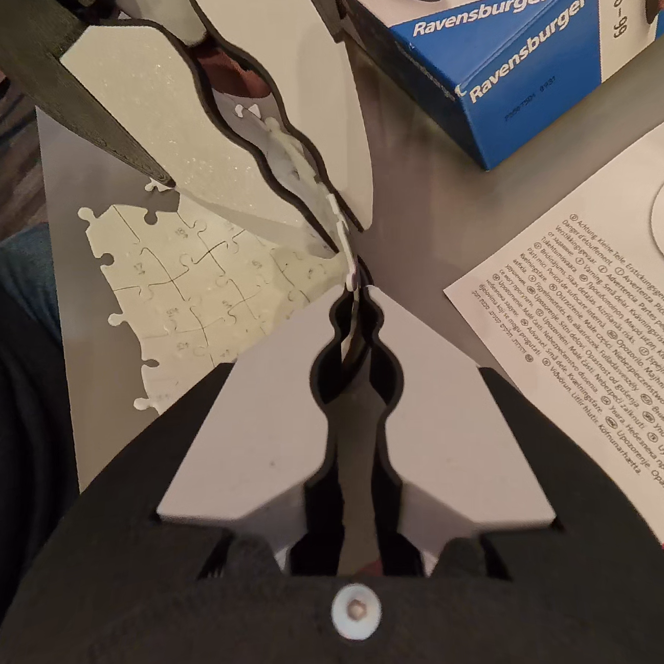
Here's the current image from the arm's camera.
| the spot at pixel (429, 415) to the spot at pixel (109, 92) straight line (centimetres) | 12 |
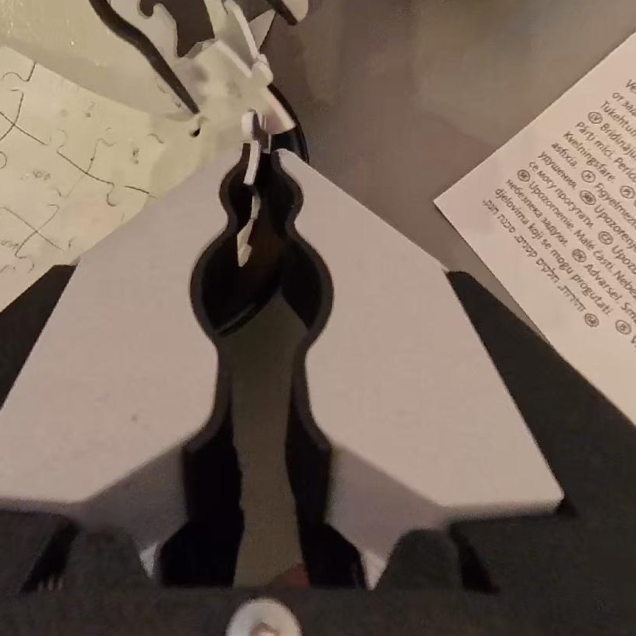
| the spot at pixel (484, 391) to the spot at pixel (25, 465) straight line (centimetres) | 5 |
